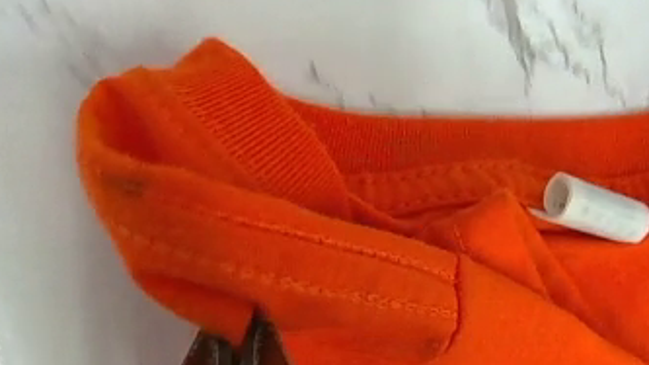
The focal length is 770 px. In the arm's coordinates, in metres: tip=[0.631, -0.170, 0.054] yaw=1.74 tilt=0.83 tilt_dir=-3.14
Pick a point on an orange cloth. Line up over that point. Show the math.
Orange cloth: at (497, 348)
Spot straight below the gripper: (216, 313)
Offset right in the image ≈ 0.062 m
Offset up in the image ≈ -0.006 m
Image right, in the arm's axes = (cos(yaw), sin(yaw)) = (cos(1.74), sin(1.74)) = (-0.168, 0.986)
Image up, in the arm's axes = (-sin(yaw), cos(yaw)) = (-0.986, -0.168)
Move = offset right × image right + offset up × image up = 0.062 × (-0.168, 0.986) + (-0.006) × (-0.986, -0.168) = (-0.004, 0.062) m
Goal = tip + move = (0.631, -0.170) + (-0.004, 0.062) = (0.627, -0.108) m
Length of the move = √((-0.004)² + 0.062²) = 0.062 m
Lined up before moving (within 0.02 m)? 0.062 ≥ 0.02, so no
